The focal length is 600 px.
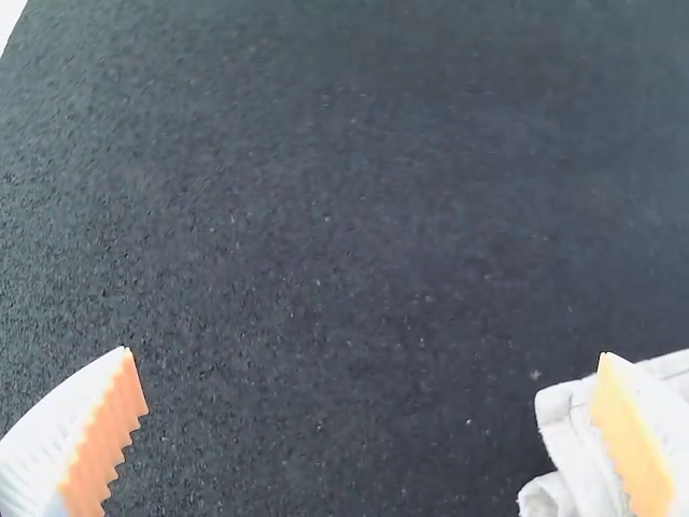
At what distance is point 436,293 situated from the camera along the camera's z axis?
0.246 meters

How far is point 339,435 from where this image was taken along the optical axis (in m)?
0.216

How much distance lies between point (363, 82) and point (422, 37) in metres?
0.054

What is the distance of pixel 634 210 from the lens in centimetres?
27.8

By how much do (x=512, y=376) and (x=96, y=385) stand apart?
171 mm

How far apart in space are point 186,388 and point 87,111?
6.36 inches

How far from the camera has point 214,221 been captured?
250mm

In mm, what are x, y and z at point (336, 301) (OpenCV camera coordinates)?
(-14, 13, 240)

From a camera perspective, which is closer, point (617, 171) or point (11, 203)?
point (11, 203)

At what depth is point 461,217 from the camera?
0.264 metres

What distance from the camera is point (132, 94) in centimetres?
27.9

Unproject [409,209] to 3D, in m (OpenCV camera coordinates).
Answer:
(0.017, -0.026, 0.262)

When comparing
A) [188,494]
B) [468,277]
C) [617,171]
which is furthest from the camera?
[617,171]

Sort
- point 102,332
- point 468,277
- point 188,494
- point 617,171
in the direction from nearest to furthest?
point 188,494 < point 102,332 < point 468,277 < point 617,171

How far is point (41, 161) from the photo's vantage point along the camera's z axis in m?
0.256

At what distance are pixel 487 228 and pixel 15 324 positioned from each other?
219 mm

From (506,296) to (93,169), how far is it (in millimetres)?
202

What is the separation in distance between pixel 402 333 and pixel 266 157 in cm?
10.2

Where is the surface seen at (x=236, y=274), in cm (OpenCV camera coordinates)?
(-5.6, 0.2, 24.0)

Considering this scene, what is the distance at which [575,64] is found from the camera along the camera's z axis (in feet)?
1.062

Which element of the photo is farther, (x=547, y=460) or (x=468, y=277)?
(x=468, y=277)

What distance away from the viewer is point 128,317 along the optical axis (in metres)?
0.227

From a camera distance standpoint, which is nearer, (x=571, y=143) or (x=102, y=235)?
(x=102, y=235)
